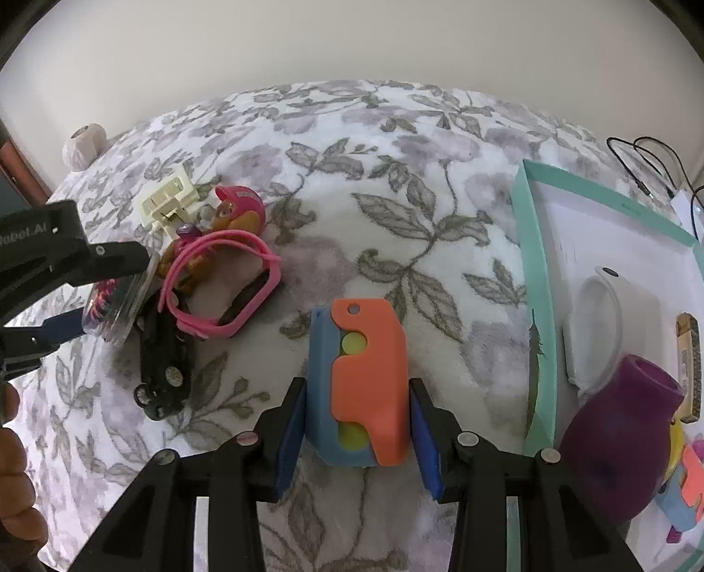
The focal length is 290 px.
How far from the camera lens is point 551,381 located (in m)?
0.089

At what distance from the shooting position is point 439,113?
240 millimetres

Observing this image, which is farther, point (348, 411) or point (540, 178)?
point (540, 178)

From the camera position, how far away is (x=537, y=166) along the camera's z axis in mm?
152

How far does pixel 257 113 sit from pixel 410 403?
340 mm

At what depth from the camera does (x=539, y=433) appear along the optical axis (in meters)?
0.087

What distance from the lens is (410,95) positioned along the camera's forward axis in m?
0.270

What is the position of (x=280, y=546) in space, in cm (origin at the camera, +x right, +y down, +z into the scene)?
(-3.4, 11.9, 8.8)

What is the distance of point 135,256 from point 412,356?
155 millimetres

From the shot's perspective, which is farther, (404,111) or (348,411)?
(404,111)

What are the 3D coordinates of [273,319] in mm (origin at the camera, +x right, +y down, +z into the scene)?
(-41, 17, 147)

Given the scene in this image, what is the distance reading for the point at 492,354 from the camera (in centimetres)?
12.5

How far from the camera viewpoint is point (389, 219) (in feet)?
0.568

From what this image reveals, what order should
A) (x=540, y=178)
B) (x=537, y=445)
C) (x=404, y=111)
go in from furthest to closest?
1. (x=404, y=111)
2. (x=540, y=178)
3. (x=537, y=445)

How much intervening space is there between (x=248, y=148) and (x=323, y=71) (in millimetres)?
204

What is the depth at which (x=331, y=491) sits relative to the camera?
4.00 inches

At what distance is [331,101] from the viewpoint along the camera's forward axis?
0.274 meters

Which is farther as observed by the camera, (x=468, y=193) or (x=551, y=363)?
(x=468, y=193)

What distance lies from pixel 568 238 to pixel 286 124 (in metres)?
0.269

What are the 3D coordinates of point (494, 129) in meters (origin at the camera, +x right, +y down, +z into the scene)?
(0.135, -0.154, 0.221)

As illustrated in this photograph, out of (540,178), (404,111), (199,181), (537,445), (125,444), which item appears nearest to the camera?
(537,445)

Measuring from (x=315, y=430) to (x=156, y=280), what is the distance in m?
0.126

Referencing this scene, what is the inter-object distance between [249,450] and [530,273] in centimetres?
15.1
